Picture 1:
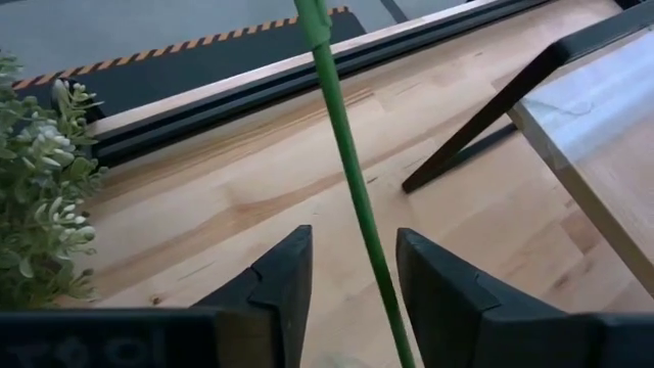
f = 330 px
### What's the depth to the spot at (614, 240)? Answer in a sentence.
I'd say 6.5 in.

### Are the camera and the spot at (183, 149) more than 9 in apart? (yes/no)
yes

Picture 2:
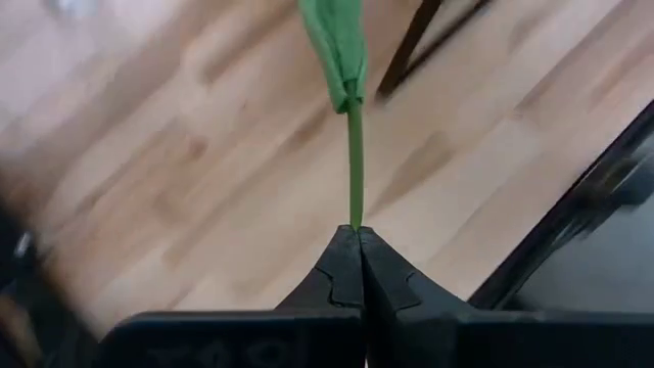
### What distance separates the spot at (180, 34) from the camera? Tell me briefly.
Looks like 12.8 in.

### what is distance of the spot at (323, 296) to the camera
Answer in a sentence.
The camera is 2.5 in from the spot at (323, 296).

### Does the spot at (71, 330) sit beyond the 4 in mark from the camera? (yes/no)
yes

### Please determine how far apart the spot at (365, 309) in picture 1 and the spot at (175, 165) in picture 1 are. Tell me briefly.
Straight line: 7.7 in.

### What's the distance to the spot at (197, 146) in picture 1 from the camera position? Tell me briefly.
11.1 in.

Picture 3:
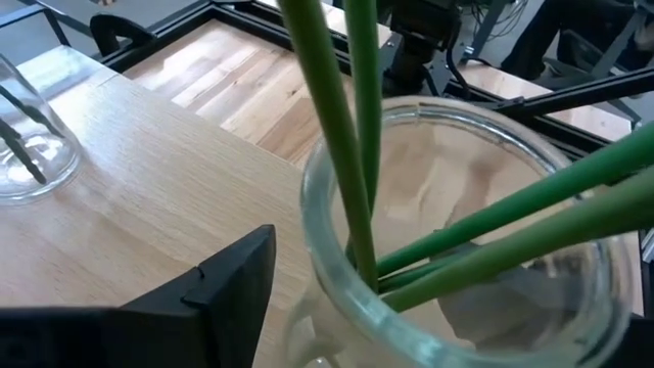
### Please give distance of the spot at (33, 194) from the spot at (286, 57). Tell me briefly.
approx 17.0 in

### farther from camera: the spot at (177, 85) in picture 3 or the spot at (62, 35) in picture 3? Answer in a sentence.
It's the spot at (177, 85) in picture 3.

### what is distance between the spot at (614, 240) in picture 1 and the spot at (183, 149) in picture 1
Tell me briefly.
Estimated: 11.7 in.

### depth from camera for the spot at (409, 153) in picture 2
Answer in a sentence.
The depth is 12.9 in.

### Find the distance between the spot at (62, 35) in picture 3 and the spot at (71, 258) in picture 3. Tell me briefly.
About 8.4 in apart.

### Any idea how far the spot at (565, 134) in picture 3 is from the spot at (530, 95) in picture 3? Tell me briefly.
Best guess: 4.3 in.

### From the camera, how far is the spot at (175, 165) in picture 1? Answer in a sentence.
I'd estimate 10.8 in.

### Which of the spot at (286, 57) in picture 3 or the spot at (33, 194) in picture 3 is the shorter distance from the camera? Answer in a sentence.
The spot at (33, 194) in picture 3 is closer.

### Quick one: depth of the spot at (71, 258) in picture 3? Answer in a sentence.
The camera is 7.0 in from the spot at (71, 258) in picture 3.

